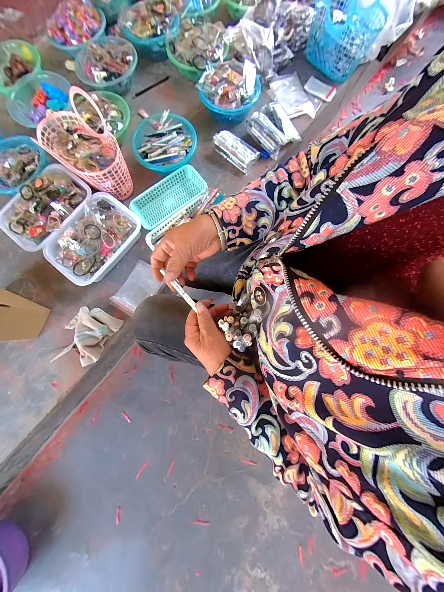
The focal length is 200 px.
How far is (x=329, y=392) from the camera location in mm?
173

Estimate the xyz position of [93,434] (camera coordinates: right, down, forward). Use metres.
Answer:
(-0.495, 0.536, 0.761)

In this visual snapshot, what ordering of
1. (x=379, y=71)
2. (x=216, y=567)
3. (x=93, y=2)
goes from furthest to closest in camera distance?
(x=379, y=71)
(x=93, y=2)
(x=216, y=567)

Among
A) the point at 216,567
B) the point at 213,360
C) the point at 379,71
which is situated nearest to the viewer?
the point at 213,360

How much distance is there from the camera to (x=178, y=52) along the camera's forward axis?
76.9cm

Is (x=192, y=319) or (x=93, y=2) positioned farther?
(x=93, y=2)

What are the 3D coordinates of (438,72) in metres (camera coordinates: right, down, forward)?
(0.152, -0.156, 0.138)

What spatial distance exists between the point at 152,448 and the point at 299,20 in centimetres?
176.7

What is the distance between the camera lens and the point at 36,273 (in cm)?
69.3

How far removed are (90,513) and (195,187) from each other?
1.263 m

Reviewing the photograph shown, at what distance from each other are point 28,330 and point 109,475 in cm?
60.5

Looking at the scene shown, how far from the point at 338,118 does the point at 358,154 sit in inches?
47.29

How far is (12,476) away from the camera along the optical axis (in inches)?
27.60

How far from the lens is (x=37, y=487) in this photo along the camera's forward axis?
739mm

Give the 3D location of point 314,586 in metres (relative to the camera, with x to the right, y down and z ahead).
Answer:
(0.316, 0.990, 0.671)

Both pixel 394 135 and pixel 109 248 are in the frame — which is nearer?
pixel 394 135

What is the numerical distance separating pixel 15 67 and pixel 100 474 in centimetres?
167.4

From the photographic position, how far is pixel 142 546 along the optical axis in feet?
2.252

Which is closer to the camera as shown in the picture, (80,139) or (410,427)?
(410,427)

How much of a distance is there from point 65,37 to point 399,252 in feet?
4.809

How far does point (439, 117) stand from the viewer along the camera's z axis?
0.104m

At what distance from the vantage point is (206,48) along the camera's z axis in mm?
756

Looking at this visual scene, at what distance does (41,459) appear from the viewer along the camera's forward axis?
2.467ft
